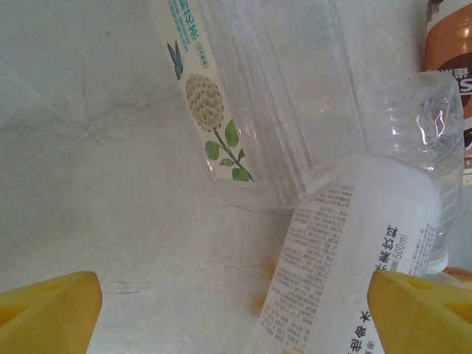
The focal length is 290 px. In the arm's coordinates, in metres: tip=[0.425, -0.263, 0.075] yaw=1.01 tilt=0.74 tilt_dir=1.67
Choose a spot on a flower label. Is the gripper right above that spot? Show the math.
Flower label: at (179, 22)
Spot straight below the gripper: (168, 251)
Offset right in the picture ~ -0.011 m, ignoring height (the point only appears right of the landing spot because of the viewpoint)
Offset up in the picture ~ 0.087 m
Picture right, in the arm's axes = (cos(yaw), sin(yaw)) = (cos(1.01), sin(1.01)) = (0.532, 0.847)
Picture up, in the arm's axes = (-sin(yaw), cos(yaw)) = (-0.847, 0.532)
Move = offset right * picture right + offset up * picture up = -0.011 * (0.532, 0.847) + 0.087 * (-0.847, 0.532) = (-0.080, 0.037) m
Goal = tip + move = (0.425, -0.263) + (-0.080, 0.037) = (0.345, -0.226) m
Length of the move = sqrt((-0.080)**2 + 0.037**2) = 0.088 m
Lined up (within 0.02 m)? 0.088 >= 0.02, so no
